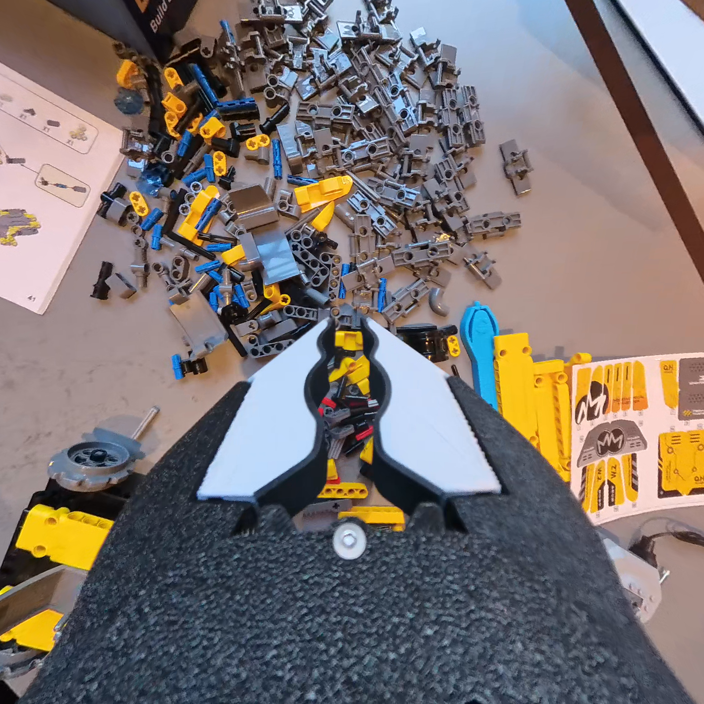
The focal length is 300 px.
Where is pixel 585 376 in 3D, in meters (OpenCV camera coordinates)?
(0.166, 0.017, 0.211)

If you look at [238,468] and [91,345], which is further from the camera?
[91,345]

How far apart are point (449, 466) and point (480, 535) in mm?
15

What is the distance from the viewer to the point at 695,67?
0.22 meters

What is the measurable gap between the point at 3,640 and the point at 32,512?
0.07 m

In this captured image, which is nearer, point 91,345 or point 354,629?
point 354,629

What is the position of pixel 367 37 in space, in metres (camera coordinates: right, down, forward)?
(0.010, -0.201, 0.188)

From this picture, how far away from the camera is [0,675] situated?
16.0 cm

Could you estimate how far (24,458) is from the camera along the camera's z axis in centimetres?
19.0

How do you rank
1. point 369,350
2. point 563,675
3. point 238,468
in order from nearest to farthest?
1. point 563,675
2. point 238,468
3. point 369,350

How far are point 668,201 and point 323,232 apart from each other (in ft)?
0.89

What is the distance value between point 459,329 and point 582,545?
0.17 metres

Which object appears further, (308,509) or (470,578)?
(308,509)

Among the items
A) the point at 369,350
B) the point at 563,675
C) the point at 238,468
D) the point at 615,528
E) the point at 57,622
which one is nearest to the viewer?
the point at 563,675

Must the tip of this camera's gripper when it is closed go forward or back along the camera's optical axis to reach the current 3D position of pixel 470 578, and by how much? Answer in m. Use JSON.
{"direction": "back", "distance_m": 0.106}

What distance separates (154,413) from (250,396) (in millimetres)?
148

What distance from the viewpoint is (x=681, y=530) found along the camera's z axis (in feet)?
0.81

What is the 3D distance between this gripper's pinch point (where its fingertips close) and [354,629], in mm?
123

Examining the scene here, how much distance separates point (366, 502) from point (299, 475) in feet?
0.57

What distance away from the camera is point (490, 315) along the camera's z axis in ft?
0.69

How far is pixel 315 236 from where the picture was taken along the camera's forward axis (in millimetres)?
200

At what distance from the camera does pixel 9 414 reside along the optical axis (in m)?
0.19

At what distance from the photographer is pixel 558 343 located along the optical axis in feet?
0.75

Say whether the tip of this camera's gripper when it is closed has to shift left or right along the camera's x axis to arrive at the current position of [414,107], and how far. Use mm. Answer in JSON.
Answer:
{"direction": "right", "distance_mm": 41}

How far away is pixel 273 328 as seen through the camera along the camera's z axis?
0.20m

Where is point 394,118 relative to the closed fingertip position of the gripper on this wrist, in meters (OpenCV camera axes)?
(0.028, -0.136, 0.037)

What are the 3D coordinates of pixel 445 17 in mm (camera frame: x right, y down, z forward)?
(65, -231, 204)
